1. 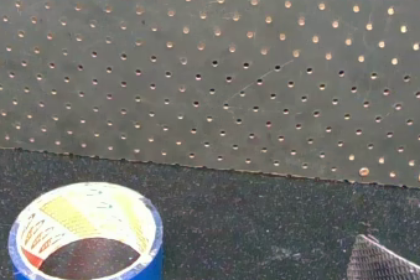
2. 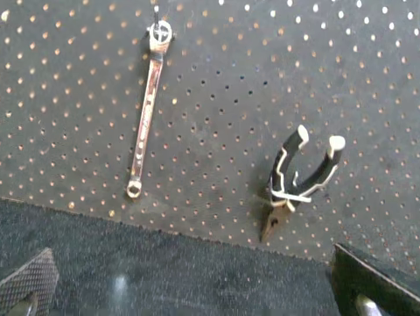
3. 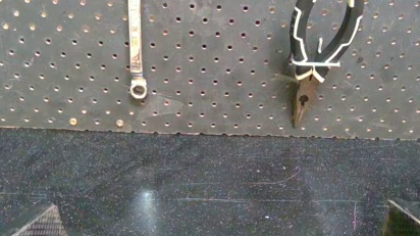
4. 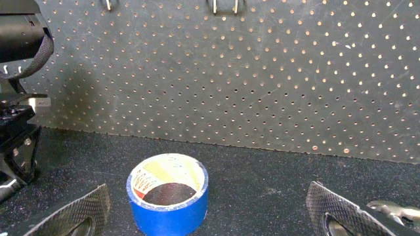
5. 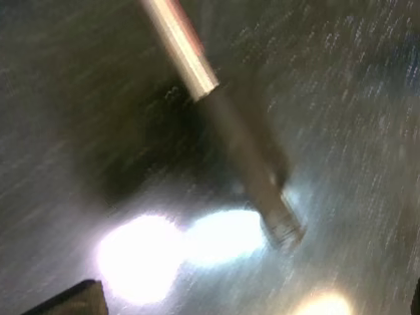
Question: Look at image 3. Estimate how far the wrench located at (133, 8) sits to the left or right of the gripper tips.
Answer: About 9.4 centimetres left.

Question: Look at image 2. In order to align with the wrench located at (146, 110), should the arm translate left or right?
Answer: Left.

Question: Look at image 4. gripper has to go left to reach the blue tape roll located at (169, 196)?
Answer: yep

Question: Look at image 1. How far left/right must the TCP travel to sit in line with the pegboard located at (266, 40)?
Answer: Looks like 7.7 centimetres right.

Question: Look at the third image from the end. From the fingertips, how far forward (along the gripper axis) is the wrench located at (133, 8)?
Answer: Something like 24.7 centimetres.

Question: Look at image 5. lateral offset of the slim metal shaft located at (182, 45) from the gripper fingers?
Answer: Should be 3.5 centimetres left.

